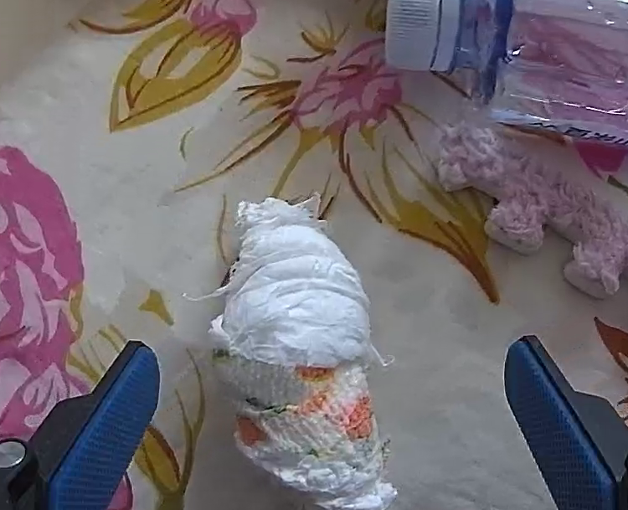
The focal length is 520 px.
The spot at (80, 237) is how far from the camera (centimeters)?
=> 15.0 cm
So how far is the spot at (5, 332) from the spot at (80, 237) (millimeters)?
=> 42 mm
